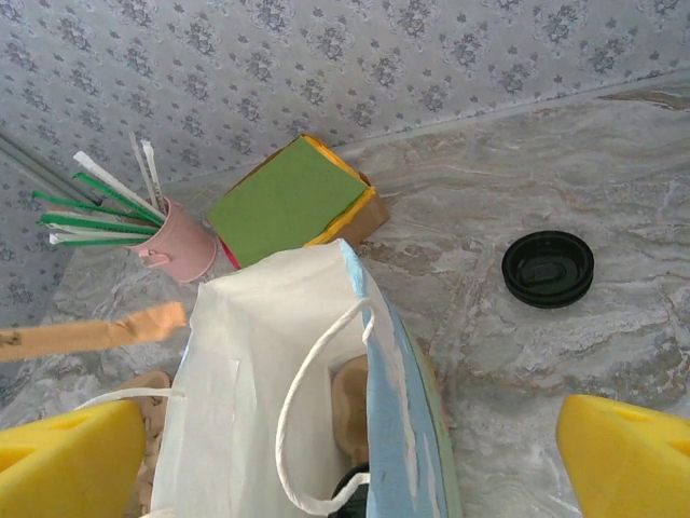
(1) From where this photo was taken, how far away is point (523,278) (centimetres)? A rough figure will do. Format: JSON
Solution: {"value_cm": 46}
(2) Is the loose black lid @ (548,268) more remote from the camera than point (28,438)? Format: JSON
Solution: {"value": true}
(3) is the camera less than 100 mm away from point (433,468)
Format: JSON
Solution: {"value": false}
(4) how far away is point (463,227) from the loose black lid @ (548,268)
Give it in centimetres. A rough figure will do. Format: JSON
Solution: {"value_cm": 12}
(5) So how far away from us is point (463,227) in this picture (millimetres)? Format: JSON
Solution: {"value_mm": 550}
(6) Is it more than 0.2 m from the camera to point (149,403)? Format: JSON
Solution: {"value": true}
